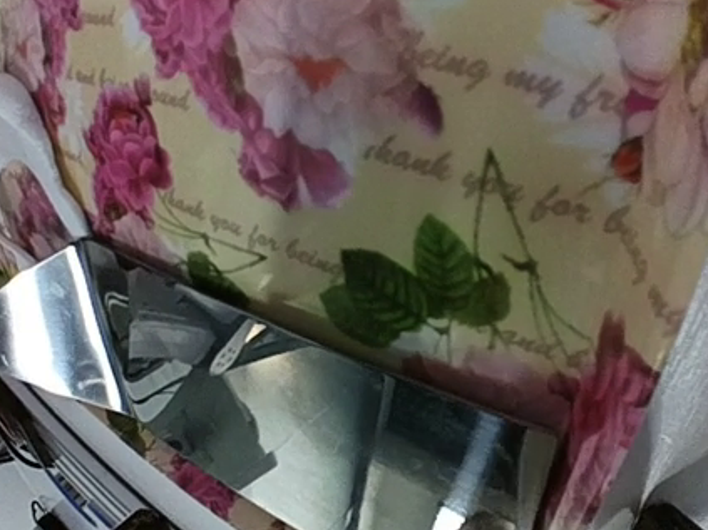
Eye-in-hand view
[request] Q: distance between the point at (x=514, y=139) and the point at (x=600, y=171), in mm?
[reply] About 12mm apart.
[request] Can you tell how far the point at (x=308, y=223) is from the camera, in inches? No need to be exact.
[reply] That's 4in.
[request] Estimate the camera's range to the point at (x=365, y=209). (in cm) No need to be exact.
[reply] I'd estimate 9cm.
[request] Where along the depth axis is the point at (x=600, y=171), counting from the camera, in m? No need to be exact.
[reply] Its depth is about 0.06m.
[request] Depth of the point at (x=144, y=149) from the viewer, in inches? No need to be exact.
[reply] 5in or so.
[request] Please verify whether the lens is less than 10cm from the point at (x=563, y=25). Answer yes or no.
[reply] Yes
